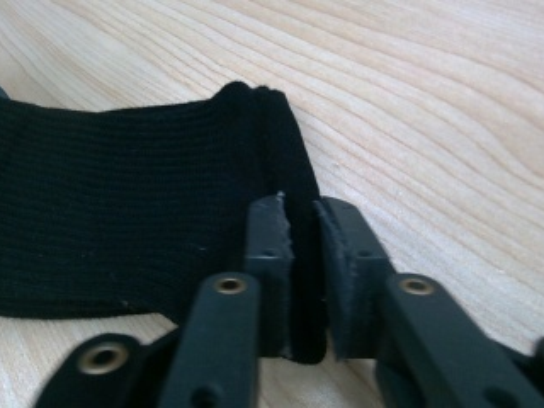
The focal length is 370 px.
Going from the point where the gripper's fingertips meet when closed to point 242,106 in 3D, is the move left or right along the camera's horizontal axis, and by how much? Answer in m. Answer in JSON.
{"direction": "left", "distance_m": 0.018}

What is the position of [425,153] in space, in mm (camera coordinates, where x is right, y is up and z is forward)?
(53, 17, 127)

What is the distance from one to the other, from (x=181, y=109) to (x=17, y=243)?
0.225 ft

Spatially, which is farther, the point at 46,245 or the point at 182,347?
the point at 46,245

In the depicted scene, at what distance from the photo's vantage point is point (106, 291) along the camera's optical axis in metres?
0.096

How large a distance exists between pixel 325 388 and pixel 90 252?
0.075 meters

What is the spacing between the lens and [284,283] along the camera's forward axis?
0.074 m

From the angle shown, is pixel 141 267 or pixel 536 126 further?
pixel 536 126

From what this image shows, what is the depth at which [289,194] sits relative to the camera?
0.326ft

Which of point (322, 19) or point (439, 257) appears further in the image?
point (322, 19)

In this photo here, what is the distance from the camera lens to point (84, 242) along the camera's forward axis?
0.354 ft

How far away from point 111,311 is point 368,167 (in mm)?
92

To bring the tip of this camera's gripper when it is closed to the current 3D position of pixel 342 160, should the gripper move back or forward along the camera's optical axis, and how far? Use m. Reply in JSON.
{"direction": "forward", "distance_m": 0.021}

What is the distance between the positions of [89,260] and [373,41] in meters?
0.144

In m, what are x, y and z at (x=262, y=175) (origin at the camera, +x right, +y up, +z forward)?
(-0.003, 0.008, 0.109)

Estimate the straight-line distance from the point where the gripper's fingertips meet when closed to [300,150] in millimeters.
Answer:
23

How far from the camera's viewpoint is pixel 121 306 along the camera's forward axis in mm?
96

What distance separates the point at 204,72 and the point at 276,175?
0.095 m

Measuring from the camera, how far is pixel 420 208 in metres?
0.117

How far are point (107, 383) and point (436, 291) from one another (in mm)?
55

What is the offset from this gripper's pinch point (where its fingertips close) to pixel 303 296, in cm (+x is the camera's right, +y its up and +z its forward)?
(0.0, -1.5, -2.6)

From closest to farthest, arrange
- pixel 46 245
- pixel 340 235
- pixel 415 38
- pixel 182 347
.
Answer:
pixel 182 347 < pixel 340 235 < pixel 46 245 < pixel 415 38

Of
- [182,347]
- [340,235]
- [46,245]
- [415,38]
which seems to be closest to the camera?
[182,347]

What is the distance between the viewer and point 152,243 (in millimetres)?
103

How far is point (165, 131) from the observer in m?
0.130

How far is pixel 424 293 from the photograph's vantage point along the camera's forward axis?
2.58 inches

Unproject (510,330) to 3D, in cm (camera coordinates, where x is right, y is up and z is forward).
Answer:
(6.1, -3.2, 9.4)
